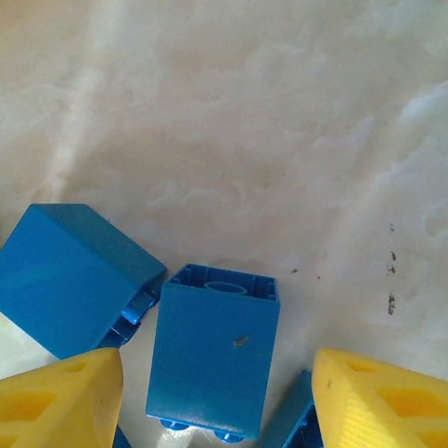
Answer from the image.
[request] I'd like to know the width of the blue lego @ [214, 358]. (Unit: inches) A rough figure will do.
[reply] Around 1 inch
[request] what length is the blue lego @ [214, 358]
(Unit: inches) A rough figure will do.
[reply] Around 2 inches
